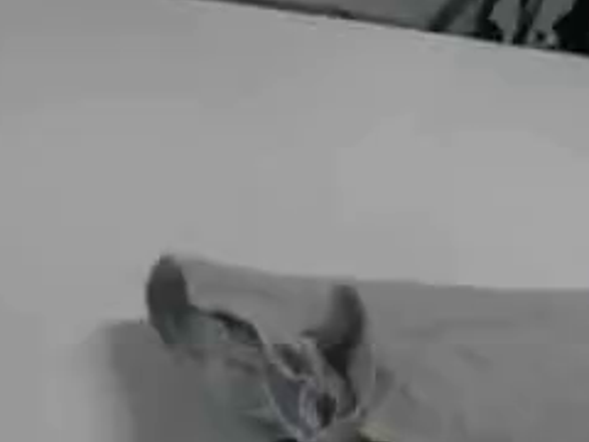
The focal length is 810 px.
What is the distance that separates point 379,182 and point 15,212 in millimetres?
186

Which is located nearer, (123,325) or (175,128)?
(123,325)

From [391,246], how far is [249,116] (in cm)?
13.7

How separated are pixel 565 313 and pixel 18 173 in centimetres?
24.1

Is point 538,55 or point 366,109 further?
point 538,55

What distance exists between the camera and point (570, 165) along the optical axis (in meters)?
0.51

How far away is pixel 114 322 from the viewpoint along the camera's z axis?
0.28 metres

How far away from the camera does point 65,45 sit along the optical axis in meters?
0.49

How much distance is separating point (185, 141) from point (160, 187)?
0.05 meters

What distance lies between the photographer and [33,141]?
0.38 meters

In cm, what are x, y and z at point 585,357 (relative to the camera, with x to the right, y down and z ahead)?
(11.1, 5.2, 30.9)

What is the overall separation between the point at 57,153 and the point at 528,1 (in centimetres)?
101.9

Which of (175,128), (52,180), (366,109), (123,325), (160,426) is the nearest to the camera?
(160,426)

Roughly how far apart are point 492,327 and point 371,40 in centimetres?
38.0

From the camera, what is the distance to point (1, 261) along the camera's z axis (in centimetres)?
29.8

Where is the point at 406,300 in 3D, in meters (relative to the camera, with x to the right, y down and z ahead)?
(0.043, 0.031, 0.316)

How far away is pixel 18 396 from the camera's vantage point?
242 mm

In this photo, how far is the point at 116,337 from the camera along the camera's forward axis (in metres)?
0.28

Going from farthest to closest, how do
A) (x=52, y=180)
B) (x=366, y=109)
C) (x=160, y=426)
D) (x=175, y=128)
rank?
1. (x=366, y=109)
2. (x=175, y=128)
3. (x=52, y=180)
4. (x=160, y=426)

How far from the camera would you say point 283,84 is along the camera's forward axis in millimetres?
519

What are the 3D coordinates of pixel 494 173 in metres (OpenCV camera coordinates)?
(0.115, -0.027, 0.473)

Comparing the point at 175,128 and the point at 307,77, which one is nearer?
the point at 175,128

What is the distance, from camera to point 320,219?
0.38 meters
